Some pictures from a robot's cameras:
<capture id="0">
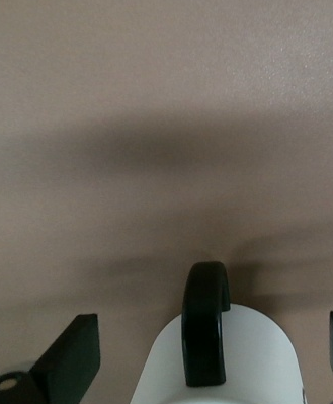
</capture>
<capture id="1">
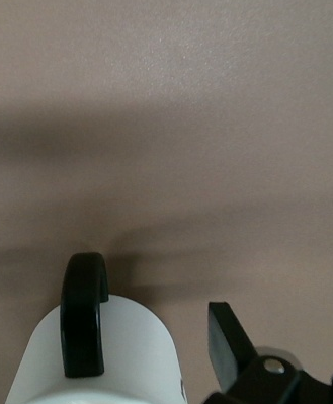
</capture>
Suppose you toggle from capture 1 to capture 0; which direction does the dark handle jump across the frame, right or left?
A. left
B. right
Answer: B. right
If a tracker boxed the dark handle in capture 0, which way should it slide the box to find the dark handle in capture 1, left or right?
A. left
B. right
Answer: A. left
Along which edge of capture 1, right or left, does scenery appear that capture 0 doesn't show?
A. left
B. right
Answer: B. right
